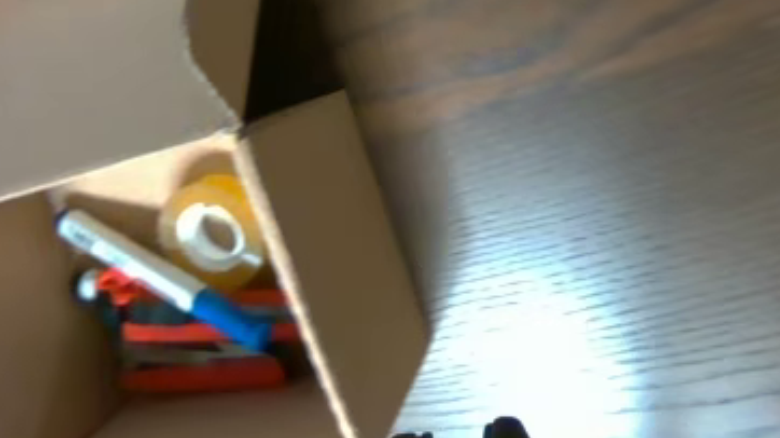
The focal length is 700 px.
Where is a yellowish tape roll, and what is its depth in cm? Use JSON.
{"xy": [212, 236], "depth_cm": 34.7}
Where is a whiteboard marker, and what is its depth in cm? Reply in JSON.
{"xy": [173, 283], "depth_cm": 33.8}
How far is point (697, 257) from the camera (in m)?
0.31
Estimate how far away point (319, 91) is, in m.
0.32
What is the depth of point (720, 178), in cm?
29.3
